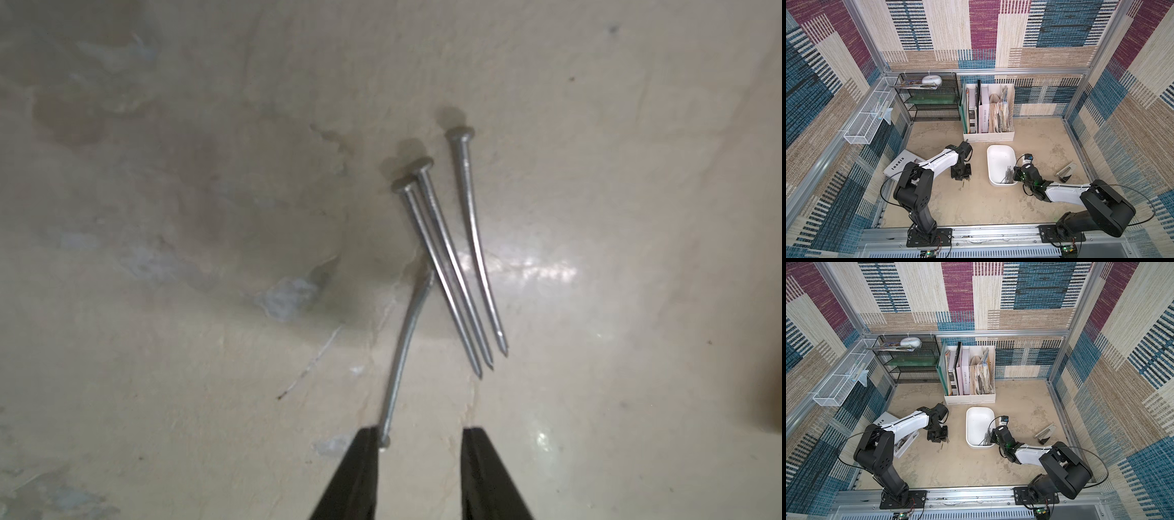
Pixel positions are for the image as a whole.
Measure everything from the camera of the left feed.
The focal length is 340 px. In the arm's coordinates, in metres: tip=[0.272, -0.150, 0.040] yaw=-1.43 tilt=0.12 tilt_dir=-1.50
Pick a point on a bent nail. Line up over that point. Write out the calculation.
Bent nail: pixel (402, 340)
Where the gripper would land: (419, 368)
Error right in the image: about -0.005 m
Error up in the image: about 0.013 m
Image right, in the arm's axes = (cos(yaw), sin(yaw)) = (cos(-1.43), sin(-1.43)) = (0.140, -0.990)
Image up, in the arm's axes = (-sin(yaw), cos(yaw)) = (0.990, 0.140)
Move = error right * image right + error up * image up = -0.005 * (0.140, -0.990) + 0.013 * (0.990, 0.140) = (0.012, 0.007) m
New position = tip + move = (0.272, -0.150) + (0.012, 0.007) = (0.284, -0.143) m
Length of the move = sqrt(0.012^2 + 0.007^2) = 0.014 m
Lined up before moving (within 0.02 m)? 0.014 < 0.02, so yes
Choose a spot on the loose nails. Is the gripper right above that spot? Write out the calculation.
Loose nails: pixel (442, 279)
Where the gripper would land: (419, 368)
Error right in the image: about 0.007 m
Error up in the image: about 0.035 m
Image right, in the arm's axes = (cos(yaw), sin(yaw)) = (cos(-1.43), sin(-1.43)) = (0.140, -0.990)
Image up, in the arm's axes = (-sin(yaw), cos(yaw)) = (0.990, 0.140)
Move = error right * image right + error up * image up = 0.007 * (0.140, -0.990) + 0.035 * (0.990, 0.140) = (0.036, -0.002) m
New position = tip + move = (0.272, -0.150) + (0.036, -0.002) = (0.308, -0.152) m
Length of the move = sqrt(0.036^2 + (-0.002)^2) = 0.036 m
Lined up (within 0.02 m)? 0.036 >= 0.02, so no
